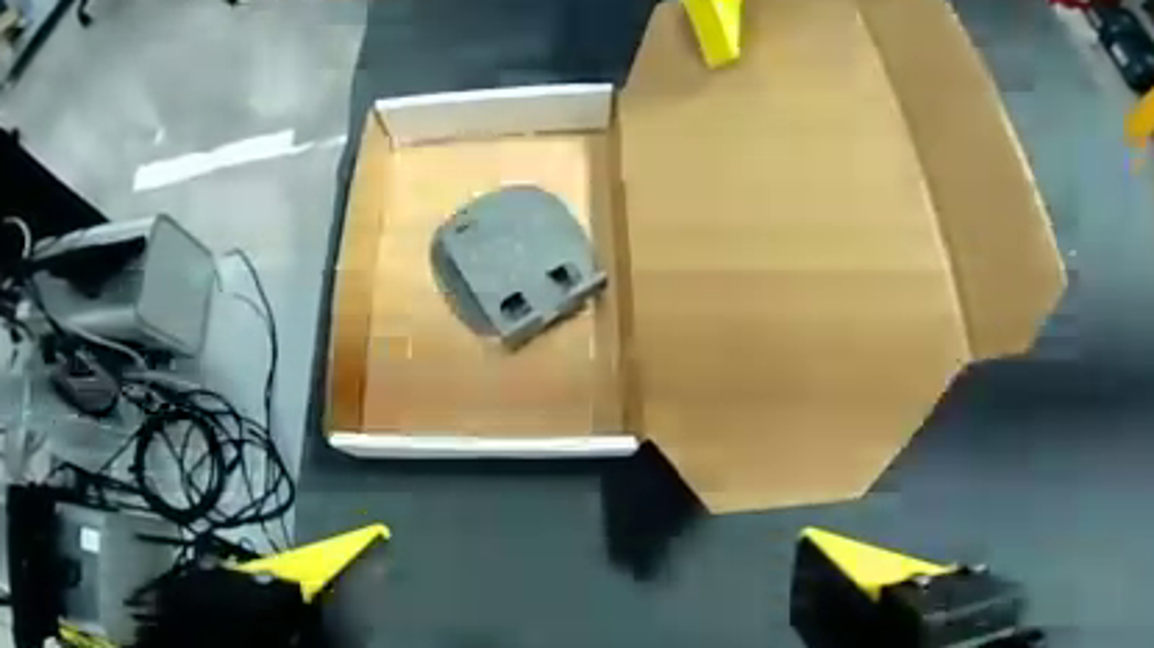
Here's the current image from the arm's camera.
In reality, the stand near 515,260 is 0.079 m wide.
A straight line from the lid near 821,232 to the stand near 515,260 would be 0.160 m long.
